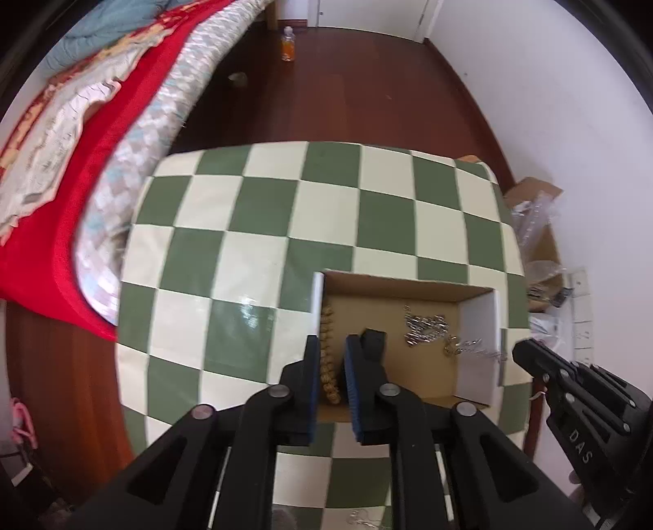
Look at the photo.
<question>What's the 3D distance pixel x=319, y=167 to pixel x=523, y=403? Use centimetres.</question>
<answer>about 44.2 cm</answer>
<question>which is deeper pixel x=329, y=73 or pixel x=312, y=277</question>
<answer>pixel x=329, y=73</answer>
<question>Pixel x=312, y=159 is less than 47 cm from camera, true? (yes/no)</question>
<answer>yes</answer>
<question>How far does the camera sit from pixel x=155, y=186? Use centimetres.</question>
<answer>about 27.6 cm</answer>
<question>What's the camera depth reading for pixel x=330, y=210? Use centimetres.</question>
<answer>about 28.5 cm</answer>
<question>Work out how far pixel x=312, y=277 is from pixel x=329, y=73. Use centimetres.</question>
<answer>about 127.7 cm</answer>
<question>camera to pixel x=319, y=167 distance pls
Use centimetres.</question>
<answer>about 30.0 cm</answer>
